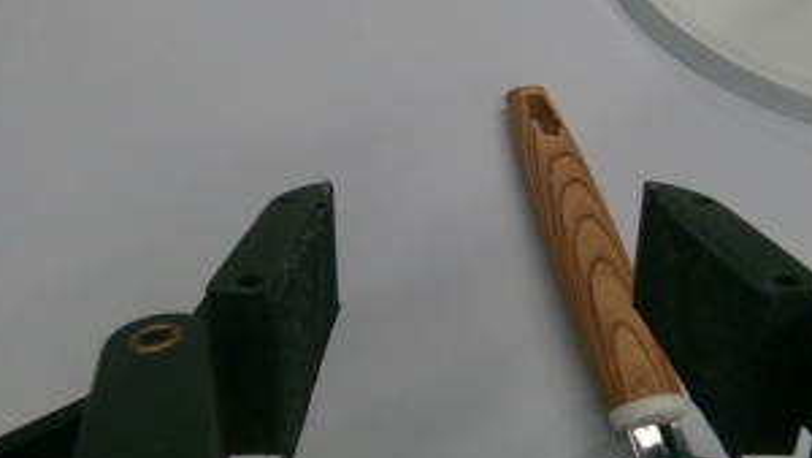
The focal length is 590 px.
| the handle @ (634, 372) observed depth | 14.4 cm. |
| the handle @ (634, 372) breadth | 2.0 cm. |
